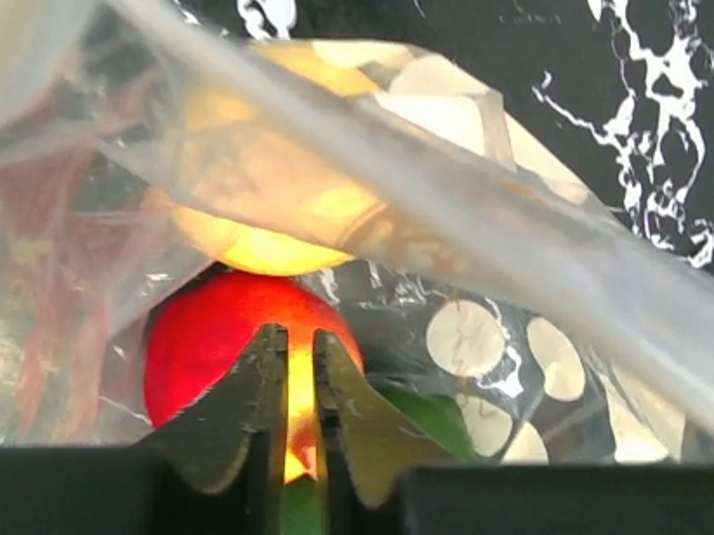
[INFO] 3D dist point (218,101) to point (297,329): 8.8 cm
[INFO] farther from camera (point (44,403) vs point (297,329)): Point (44,403)
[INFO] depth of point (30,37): 23.0 cm
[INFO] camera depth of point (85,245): 24.4 cm
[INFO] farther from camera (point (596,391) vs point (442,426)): Point (596,391)
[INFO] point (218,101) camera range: 24.0 cm
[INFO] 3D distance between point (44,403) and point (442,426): 15.2 cm
